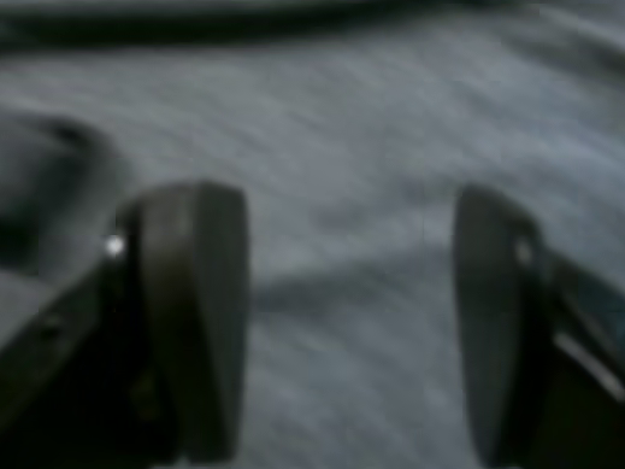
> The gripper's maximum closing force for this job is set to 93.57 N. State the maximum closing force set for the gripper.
93.57 N
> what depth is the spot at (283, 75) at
Approx. 22.8 centimeters
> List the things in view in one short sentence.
A grey cloth-like surface and two dark gripper fingers are in view.
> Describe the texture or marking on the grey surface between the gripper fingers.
Faint, blurry diagonal streaks
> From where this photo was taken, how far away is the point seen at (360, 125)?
Approx. 22.1 centimeters
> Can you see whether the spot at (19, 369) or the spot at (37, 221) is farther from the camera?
The spot at (37, 221)
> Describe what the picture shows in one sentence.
A blurry, dim close-up shows two dark gripper fingers, one on each side, in front of a grey, cloth-like surface with soft folds.
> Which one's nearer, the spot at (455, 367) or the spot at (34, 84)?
The spot at (455, 367)
